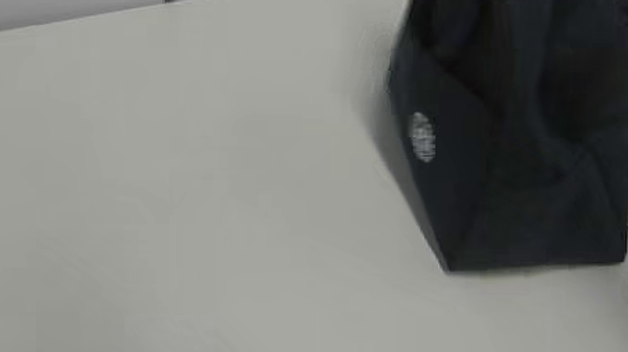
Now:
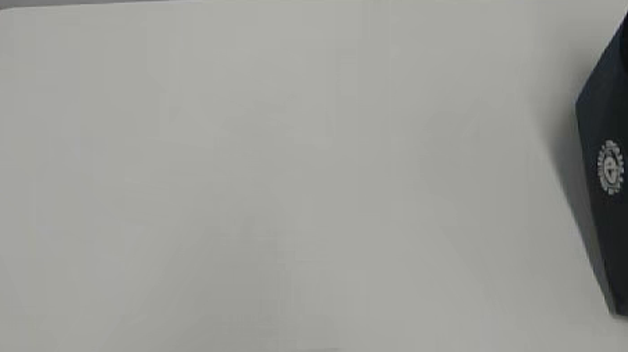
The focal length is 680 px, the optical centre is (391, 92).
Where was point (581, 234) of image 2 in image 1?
[408, 206]
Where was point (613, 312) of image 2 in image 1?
[446, 270]
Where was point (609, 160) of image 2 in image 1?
[421, 130]
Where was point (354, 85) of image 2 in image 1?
[160, 105]
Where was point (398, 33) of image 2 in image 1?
[200, 44]
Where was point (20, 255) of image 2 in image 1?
out of view
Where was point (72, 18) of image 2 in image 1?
out of view
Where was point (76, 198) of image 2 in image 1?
out of view
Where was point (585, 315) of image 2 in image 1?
[422, 280]
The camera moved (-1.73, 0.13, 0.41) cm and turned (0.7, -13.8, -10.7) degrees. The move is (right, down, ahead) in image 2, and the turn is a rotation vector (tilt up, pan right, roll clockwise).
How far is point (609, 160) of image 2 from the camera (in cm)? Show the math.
In image 1: (421, 130)
Lens distortion: small
Corrected for the turn = (421, 130) rotated by (-0.7, 13.8, 10.7) degrees = (580, 161)
Shift in x = 580 - 609 = -29 px
Pixels from centre = 580 - 391 = 189 px
Depth = (focal length × move right - pixels from centre × move ahead) / shift = (680 × (-1.73) - 189 × 0.41) / (-29) = (-1176.4 - 77.49) / (-29) = -1253.89 / (-29) = 43.2 cm
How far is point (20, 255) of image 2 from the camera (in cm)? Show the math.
In image 1: out of view, so can't triangulate
Depth ≈ 42.9 cm
